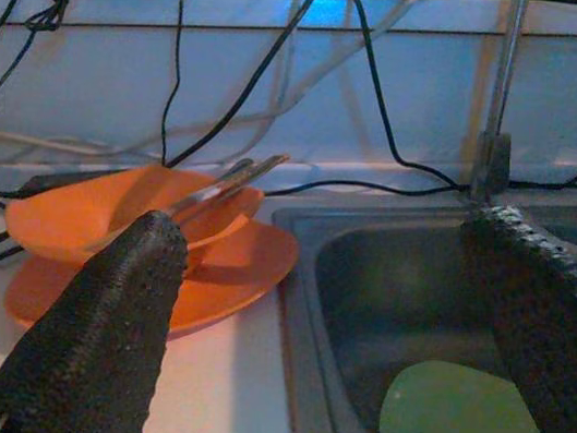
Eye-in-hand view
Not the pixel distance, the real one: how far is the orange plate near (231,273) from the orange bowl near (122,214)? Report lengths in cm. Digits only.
12.3
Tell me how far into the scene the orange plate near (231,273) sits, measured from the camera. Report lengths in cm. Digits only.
37.4
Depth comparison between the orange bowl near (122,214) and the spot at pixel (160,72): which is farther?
spot at pixel (160,72)
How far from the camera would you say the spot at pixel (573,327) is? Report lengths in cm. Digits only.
6.6
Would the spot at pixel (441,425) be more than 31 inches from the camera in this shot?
no
